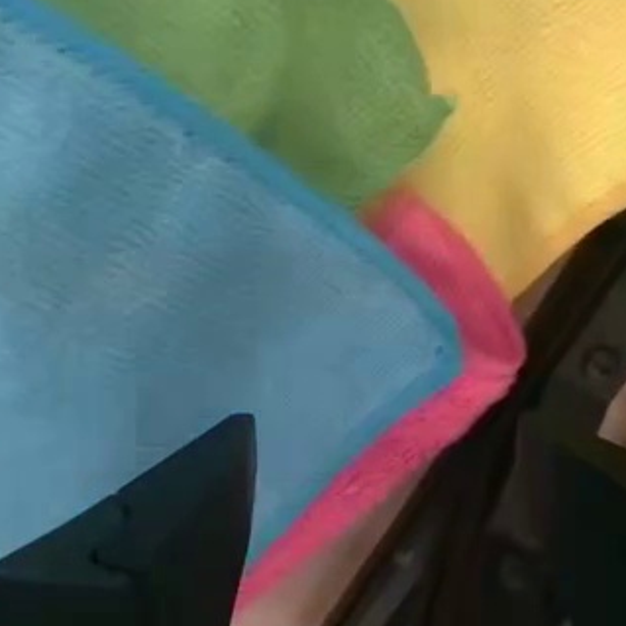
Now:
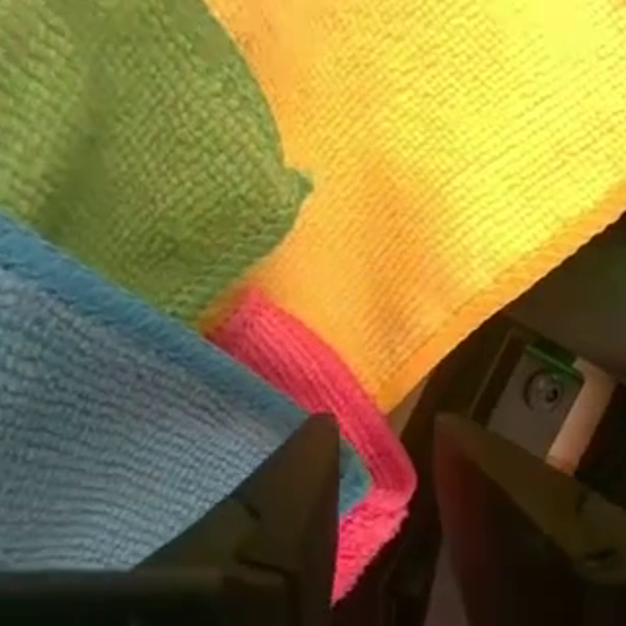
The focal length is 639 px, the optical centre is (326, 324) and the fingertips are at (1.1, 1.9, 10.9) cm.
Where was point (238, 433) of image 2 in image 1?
[380, 291]
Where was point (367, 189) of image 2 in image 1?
[510, 113]
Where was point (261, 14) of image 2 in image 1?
out of view
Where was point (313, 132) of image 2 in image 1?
[468, 64]
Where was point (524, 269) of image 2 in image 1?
out of view
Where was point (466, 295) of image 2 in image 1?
[582, 204]
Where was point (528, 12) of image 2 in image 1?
out of view
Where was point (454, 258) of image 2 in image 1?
[575, 171]
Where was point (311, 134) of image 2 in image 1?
[466, 66]
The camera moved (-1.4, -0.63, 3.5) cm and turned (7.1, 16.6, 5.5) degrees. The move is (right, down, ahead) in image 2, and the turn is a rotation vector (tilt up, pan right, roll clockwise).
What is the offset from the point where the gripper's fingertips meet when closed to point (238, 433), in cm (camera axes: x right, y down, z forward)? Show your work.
In image 1: (380, 291)
Lens distortion: small
With the camera's turn undone = (380, 291) rotated by (-7.1, -16.6, -5.5) degrees = (193, 375)
Shift in y = 375 - 433 = -58 px
Pixels from centre = 375 - 324 = 51 px
Depth = (focal length * move down - pixels from centre * move ahead) / shift = (639 * (-0.63) - 51 * 3.5) / (-58) = (-402.57 - 178.5) / (-58) = -581.07 / (-58) = 10.0 cm
Right of the camera = (x - centre x) * depth / focal length = (238 - 326) * 10.0 / 639 = -1.4 cm
Down from the camera = (y - centre y) * depth / focal length = (433 - 324) * 10.0 / 639 = 1.7 cm
Offset = (right, down, depth) - fingertips = (-1.4, 1.7, 10.0) - (1.1, 1.9, 10.9) = (-2.5, -0.2, -0.9) cm
Between the fingers? maybe
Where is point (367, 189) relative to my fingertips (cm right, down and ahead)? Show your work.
In image 1: (510, 113)
Lens distortion: small
With the camera's turn undone = (510, 113) rotated by (-7.1, -16.6, -5.5) degrees = (302, 197)
Shift in x = 302 - 367 = -65 px
Pixels from centre = 302 - 326 = -24 px
Depth = (focal length * move right - pixels from centre * move ahead) / shift = (639 * (-1.4) - (-24) * 3.5) / (-65) = (-894.6 - (-84)) / (-65) = -810.6 / (-65) = 12.5 cm
Right of the camera = (x - centre x) * depth / focal length = (367 - 326) * 12.5 / 639 = 0.8 cm
Down from the camera = (y - centre y) * depth / focal length = (189 - 324) * 12.5 / 639 = -2.6 cm
Offset = (right, down, depth) - fingertips = (0.8, -2.6, 12.5) - (1.1, 1.9, 10.9) = (-0.3, -4.5, 1.6) cm
Between the fingers? no
